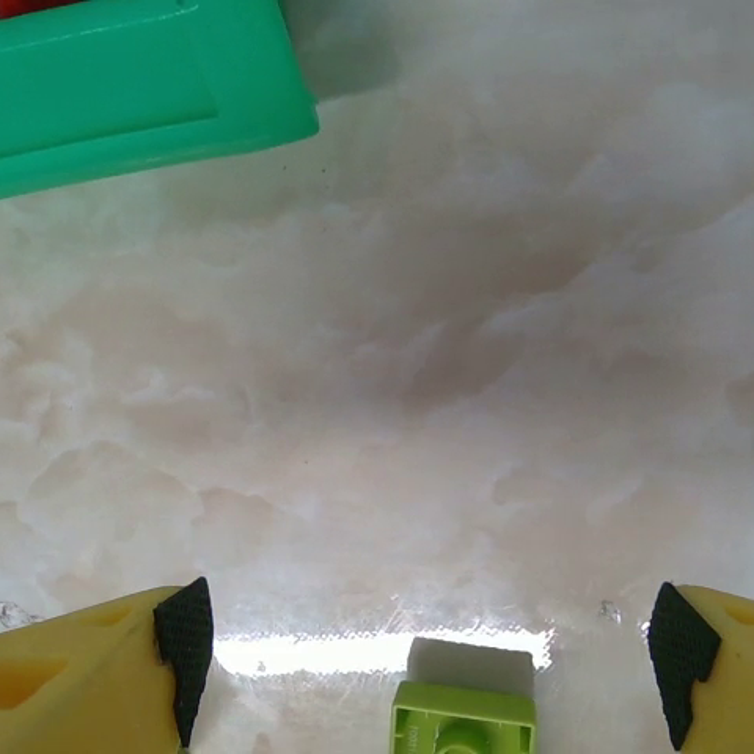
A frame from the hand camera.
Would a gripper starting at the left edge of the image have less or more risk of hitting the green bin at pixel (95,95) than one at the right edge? More
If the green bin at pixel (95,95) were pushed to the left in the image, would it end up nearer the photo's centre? No
